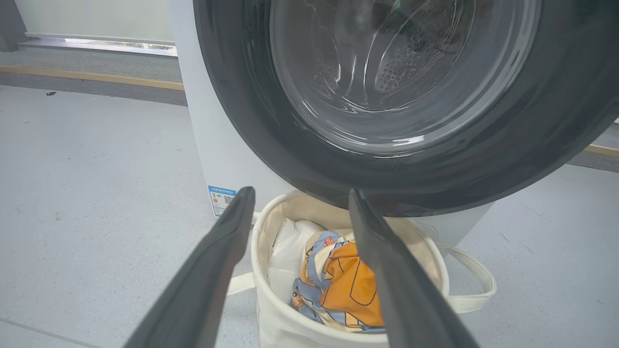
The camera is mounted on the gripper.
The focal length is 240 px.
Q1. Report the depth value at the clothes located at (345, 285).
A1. around 12 inches

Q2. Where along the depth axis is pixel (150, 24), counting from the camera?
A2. around 45 inches

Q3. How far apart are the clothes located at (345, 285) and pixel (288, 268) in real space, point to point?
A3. around 7 inches

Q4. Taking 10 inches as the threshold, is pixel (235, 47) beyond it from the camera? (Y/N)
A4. Y

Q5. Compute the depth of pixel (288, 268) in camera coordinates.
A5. around 18 inches

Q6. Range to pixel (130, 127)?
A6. around 39 inches

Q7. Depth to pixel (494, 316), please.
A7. around 20 inches

